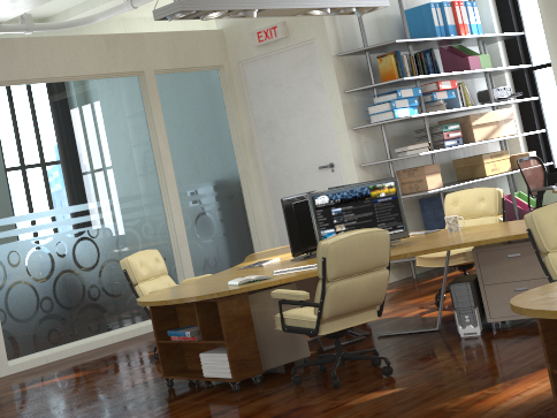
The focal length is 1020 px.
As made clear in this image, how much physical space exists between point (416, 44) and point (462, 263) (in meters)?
4.03

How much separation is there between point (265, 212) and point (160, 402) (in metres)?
6.07

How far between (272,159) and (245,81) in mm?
1075

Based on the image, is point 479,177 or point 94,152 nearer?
point 94,152

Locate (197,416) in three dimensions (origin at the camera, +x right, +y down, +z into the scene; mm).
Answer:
(-551, 1392, 7010)

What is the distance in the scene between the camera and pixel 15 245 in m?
10.5

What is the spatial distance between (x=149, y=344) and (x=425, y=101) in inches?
189

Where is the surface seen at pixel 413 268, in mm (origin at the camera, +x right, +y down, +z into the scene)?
(1532, 695, 12851)

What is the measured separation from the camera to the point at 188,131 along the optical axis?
12.8 meters

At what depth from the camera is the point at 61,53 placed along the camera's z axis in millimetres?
11256

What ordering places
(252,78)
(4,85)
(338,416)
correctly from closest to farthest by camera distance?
(338,416)
(4,85)
(252,78)

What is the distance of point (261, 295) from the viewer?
7980mm

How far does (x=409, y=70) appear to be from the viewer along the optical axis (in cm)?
1290

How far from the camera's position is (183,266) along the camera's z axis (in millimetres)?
12335

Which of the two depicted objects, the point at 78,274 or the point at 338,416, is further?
the point at 78,274

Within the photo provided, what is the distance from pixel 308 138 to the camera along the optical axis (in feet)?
42.6

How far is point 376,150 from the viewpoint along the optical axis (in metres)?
13.0

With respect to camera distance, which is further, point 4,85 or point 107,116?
point 107,116

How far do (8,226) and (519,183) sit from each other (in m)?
7.88

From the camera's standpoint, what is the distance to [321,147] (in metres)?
12.9

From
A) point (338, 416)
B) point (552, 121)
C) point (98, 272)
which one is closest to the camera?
point (338, 416)

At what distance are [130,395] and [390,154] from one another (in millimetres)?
5730

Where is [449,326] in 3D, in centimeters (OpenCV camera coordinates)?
(136, 96, 908)
